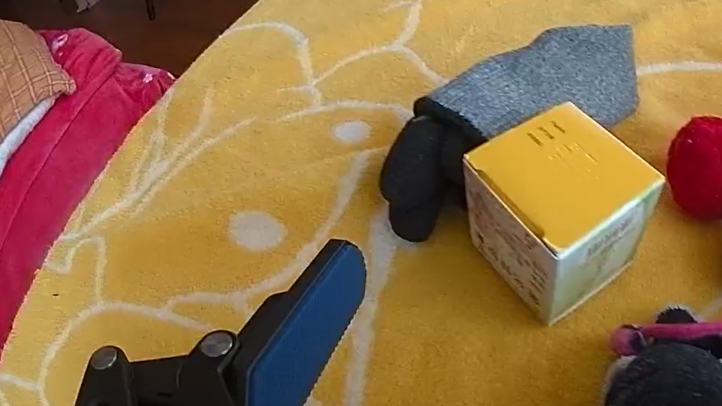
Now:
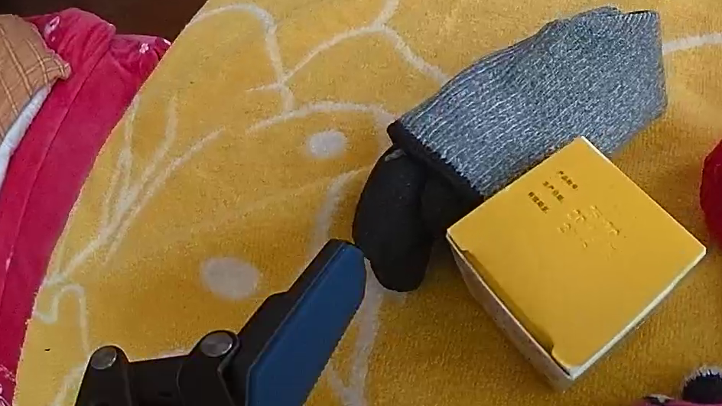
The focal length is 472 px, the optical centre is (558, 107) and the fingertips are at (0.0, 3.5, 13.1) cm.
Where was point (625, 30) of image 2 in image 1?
[604, 35]
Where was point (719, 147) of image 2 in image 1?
[680, 130]
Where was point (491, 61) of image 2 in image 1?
[498, 58]
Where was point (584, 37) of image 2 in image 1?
[572, 39]
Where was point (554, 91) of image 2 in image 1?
[548, 77]
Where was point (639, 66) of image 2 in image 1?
[616, 65]
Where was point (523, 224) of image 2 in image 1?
[523, 153]
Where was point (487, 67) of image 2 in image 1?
[495, 61]
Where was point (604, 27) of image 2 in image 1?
[588, 33]
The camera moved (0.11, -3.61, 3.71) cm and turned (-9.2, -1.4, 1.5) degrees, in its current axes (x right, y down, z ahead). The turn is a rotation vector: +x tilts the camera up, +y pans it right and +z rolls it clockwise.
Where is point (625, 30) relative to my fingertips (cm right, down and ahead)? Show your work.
Same point in image 1: (604, 35)
Lens distortion: small
With the camera's turn undone = (604, 35) rotated by (9.2, 1.4, -1.5) degrees = (615, -47)
Shift in y = -47 - 30 = -77 px
Pixels from centre = -47 - 107 = -154 px
Depth = (focal length · move down - pixels from centre · move ahead) / shift = (472 · (-3.61) - (-154) · 3.71) / (-77) = (-1703.92 - (-571.34)) / (-77) = -1132.58 / (-77) = 14.7 cm
Right of the camera = (x - centre x) · depth / focal length = (625 - 558) · 14.7 / 472 = 2.1 cm
Down from the camera = (y - centre y) · depth / focal length = (30 - 107) · 14.7 / 472 = -2.4 cm
Offset = (right, down, depth) - fingertips = (2.1, -2.4, 14.7) - (0.0, 3.5, 13.1) = (2.1, -5.9, 1.6) cm
Between the fingers? no
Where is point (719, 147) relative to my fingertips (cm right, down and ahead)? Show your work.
Same point in image 1: (680, 130)
Lens distortion: small
With the camera's turn undone = (680, 130) rotated by (9.2, 1.4, -1.5) degrees = (693, 50)
Shift in y = 50 - 147 = -97 px
Pixels from centre = 50 - 107 = -57 px
Depth = (focal length · move down - pixels from centre · move ahead) / shift = (472 · (-3.61) - (-57) · 3.71) / (-97) = (-1703.92 - (-211.47)) / (-97) = -1492.45 / (-97) = 15.4 cm
Right of the camera ≈ 5.5 cm
Down from the camera ≈ 1.4 cm
Offset = (right, down, depth) - fingertips = (5.5, 1.4, 15.4) - (0.0, 3.5, 13.1) = (5.5, -2.1, 2.3) cm
Between the fingers? no
